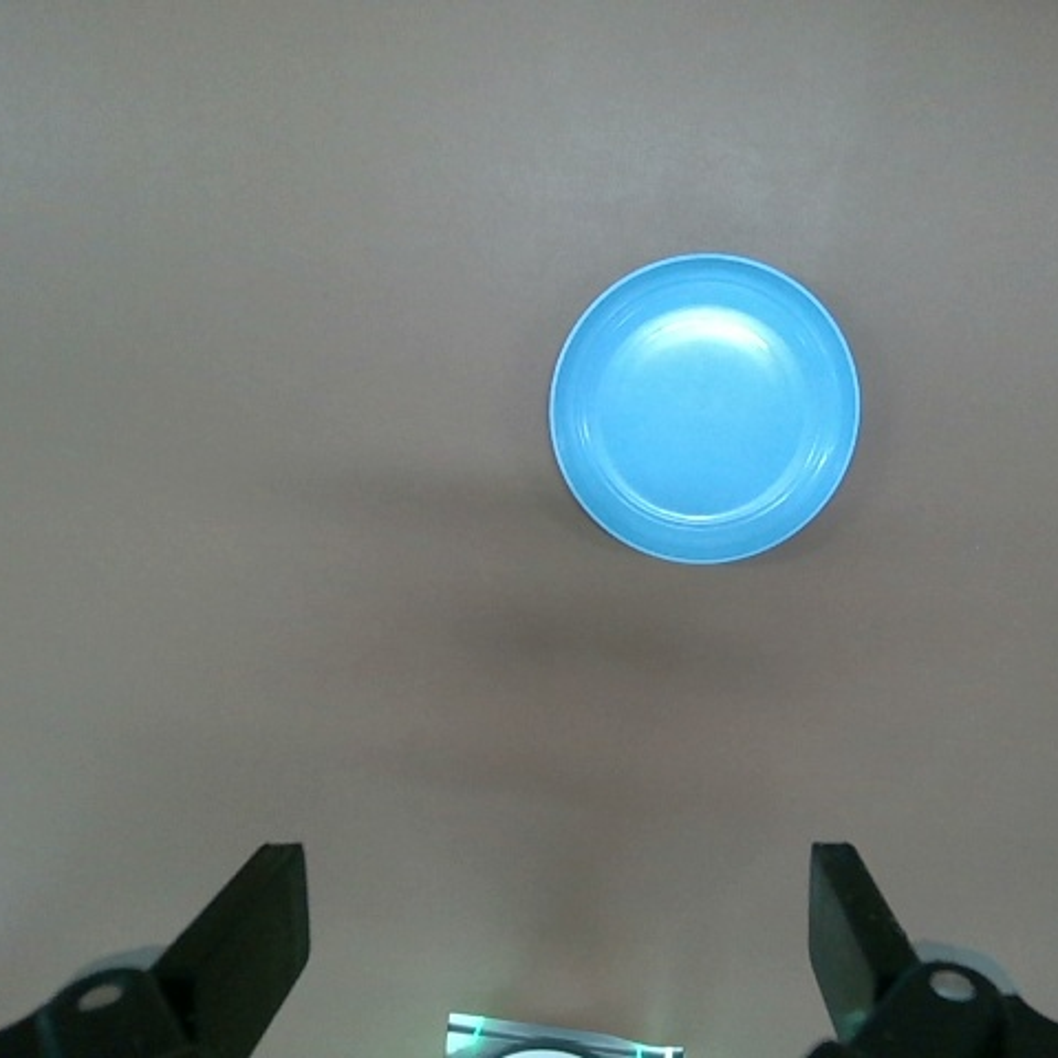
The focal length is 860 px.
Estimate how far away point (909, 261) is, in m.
0.543
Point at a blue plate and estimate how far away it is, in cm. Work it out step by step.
Position in the image: (704, 395)
Edges: (549, 408), (858, 408)
Size in the image = 858 - 549 = 309 px
Actual size ≈ 19.7 cm
Distance from the camera = focal length · actual size / size in the image = 860 · 19.7 / 309 = 54.8 cm
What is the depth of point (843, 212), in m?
0.537
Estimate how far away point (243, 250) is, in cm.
55.5
